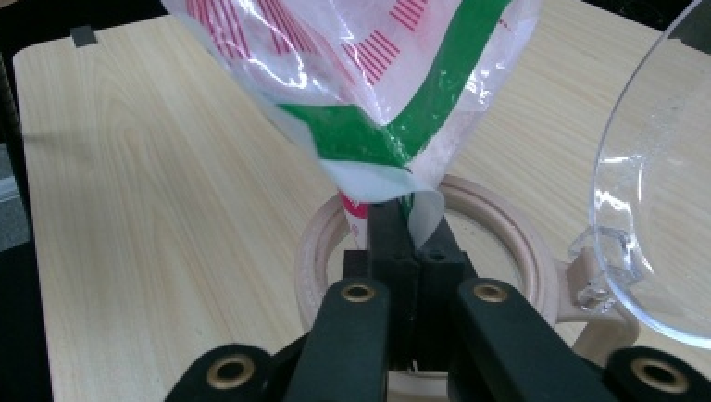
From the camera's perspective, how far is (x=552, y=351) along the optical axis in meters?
0.06

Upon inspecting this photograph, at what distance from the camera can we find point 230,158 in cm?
29.6

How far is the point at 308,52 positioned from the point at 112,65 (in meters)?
0.39

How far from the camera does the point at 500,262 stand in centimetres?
13.0

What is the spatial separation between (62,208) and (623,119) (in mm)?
310

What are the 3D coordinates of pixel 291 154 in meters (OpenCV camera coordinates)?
(-0.047, -0.034, 0.299)

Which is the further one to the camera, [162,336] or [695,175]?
[162,336]

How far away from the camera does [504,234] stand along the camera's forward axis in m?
0.13

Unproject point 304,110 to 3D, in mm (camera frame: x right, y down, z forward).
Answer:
(-12, -21, 94)

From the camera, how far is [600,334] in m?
0.12

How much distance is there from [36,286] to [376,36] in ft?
1.15

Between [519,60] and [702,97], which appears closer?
[702,97]

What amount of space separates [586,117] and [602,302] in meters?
0.27

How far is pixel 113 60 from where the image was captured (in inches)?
15.73

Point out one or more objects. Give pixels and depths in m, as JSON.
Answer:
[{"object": "jar", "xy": [491, 225], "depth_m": 0.135}]

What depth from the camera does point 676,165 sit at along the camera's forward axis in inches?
4.15

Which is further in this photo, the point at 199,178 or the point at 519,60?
the point at 519,60

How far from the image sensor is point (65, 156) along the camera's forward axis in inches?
11.86
